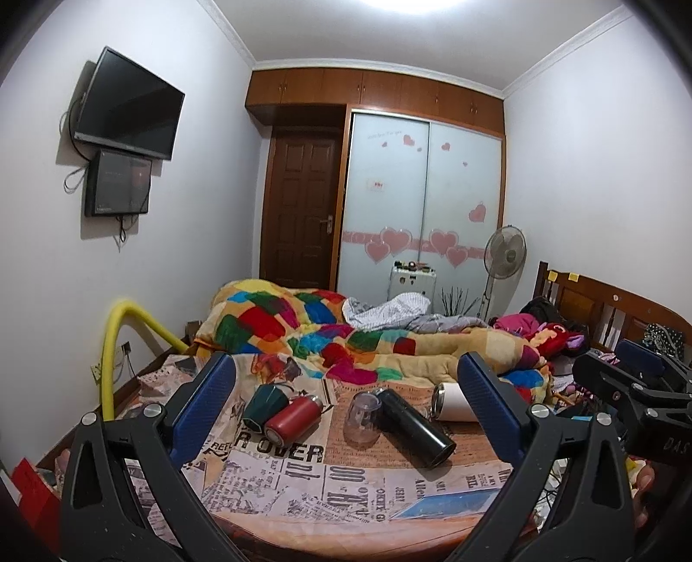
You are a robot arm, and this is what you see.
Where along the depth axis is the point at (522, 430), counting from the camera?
Looks like 0.062 metres.
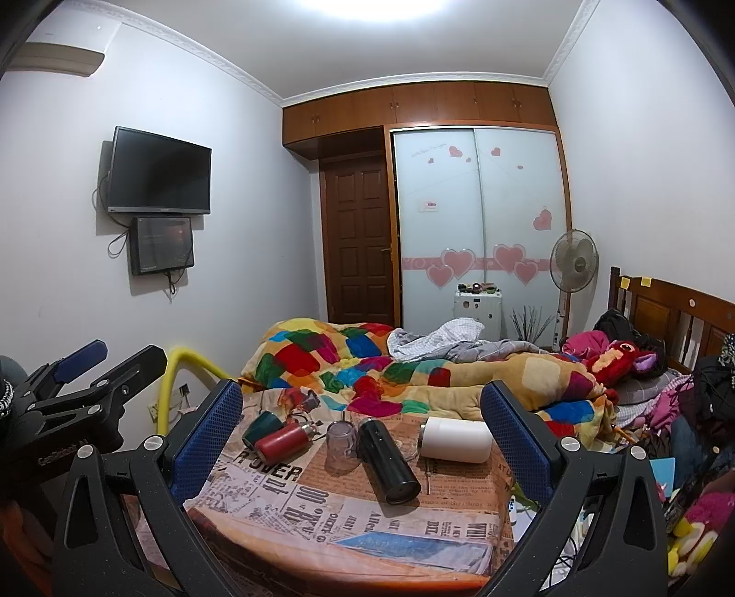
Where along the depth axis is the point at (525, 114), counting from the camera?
Looks like 1.710 metres.
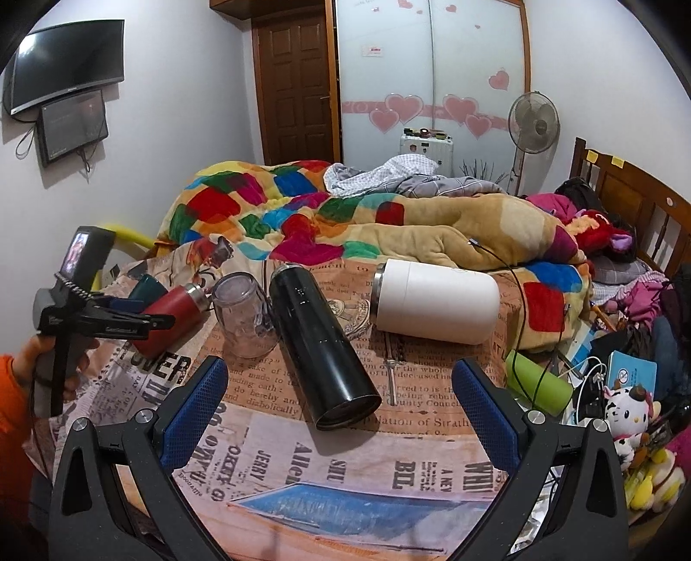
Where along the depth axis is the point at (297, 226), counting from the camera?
Looks like 0.696 metres.
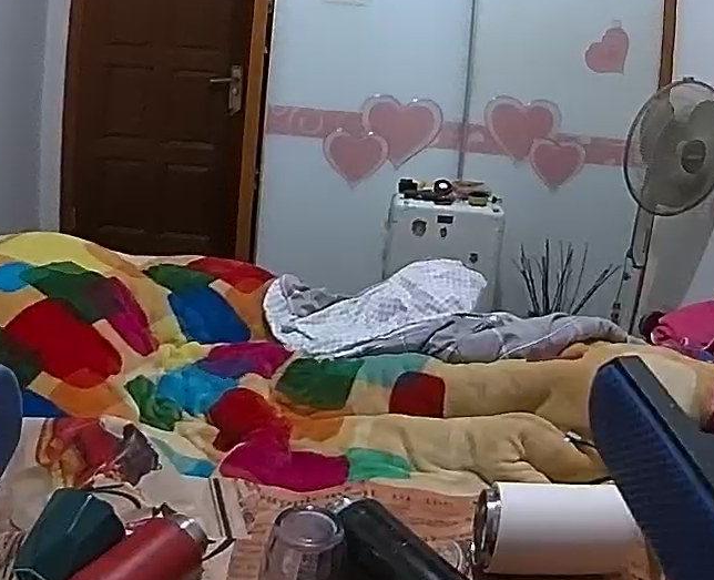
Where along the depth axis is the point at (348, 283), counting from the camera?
Looks like 2.471 metres.
